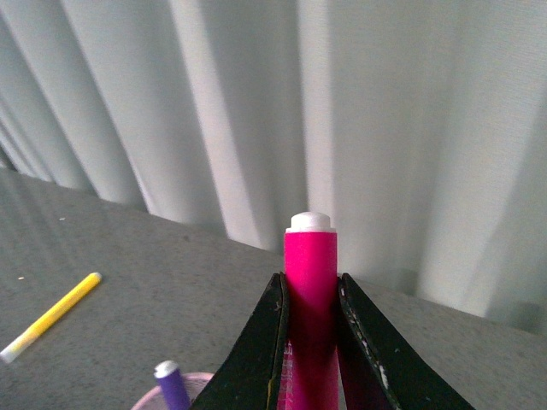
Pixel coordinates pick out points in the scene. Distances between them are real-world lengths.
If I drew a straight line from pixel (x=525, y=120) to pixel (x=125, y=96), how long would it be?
44.2cm
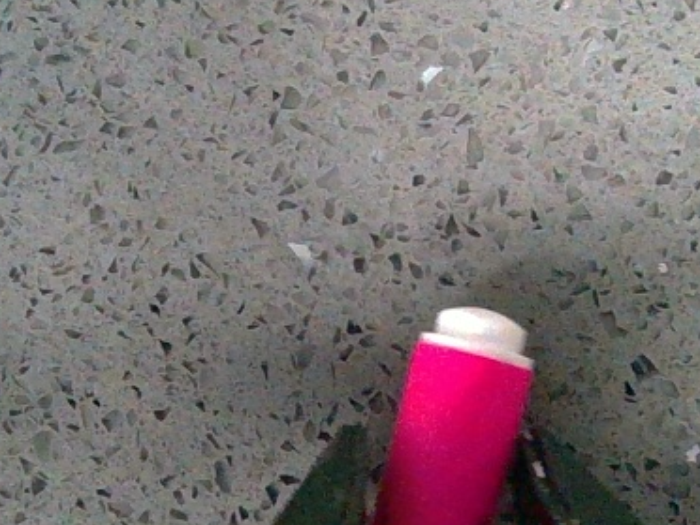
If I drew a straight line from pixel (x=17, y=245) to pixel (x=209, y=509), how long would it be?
5.3cm
